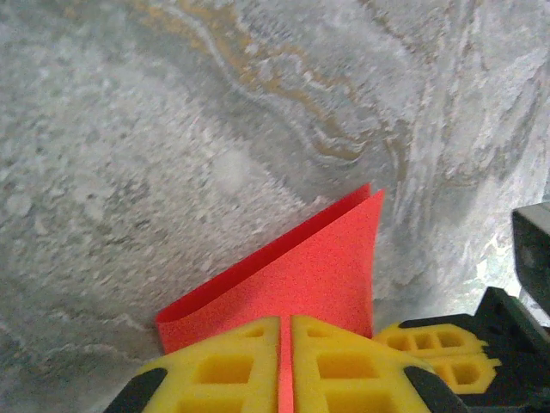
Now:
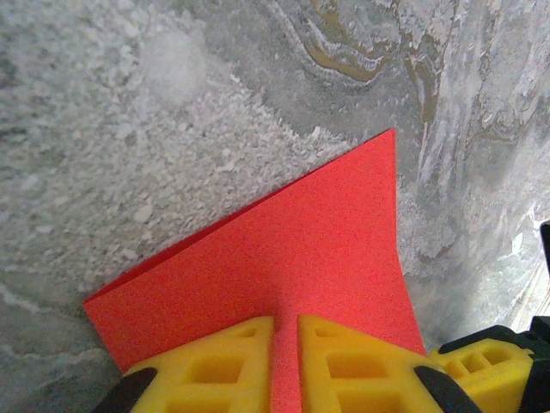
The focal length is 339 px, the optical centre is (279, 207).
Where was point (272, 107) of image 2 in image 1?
[289, 187]
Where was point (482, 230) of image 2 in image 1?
[449, 259]
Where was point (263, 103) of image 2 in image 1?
[283, 185]
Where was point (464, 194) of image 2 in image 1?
[432, 232]
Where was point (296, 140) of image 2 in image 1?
[304, 207]
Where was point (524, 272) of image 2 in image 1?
hidden
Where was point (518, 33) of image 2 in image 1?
[474, 103]
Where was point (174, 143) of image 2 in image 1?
[227, 218]
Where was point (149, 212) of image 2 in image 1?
[209, 264]
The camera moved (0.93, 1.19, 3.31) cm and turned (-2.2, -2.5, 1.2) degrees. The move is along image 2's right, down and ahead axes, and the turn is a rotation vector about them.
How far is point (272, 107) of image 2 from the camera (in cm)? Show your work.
Same point in image 1: (289, 187)
Lens distortion: small
Corrected for the turn = (289, 187) rotated by (2.2, 2.5, -1.2) degrees = (303, 173)
Shift in y = 173 - 107 = 66 px
Pixels from centre = 173 - 207 = -34 px
Depth = (focal length * move down - pixels from centre * move ahead) / shift = (339 * 1.19 - (-34) * 3.31) / 66 = (403.41 - (-112.54)) / 66 = 515.95 / 66 = 7.8 cm
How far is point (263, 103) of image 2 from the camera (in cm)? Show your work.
Same point in image 1: (283, 185)
Lens distortion: small
Corrected for the turn = (283, 185) rotated by (2.2, 2.5, -1.2) degrees = (297, 172)
Shift in y = 172 - 103 = 69 px
Pixels from centre = 172 - 207 = -35 px
Depth = (focal length * move down - pixels from centre * move ahead) / shift = (339 * 1.19 - (-35) * 3.31) / 69 = (403.41 - (-115.85)) / 69 = 519.26 / 69 = 7.5 cm
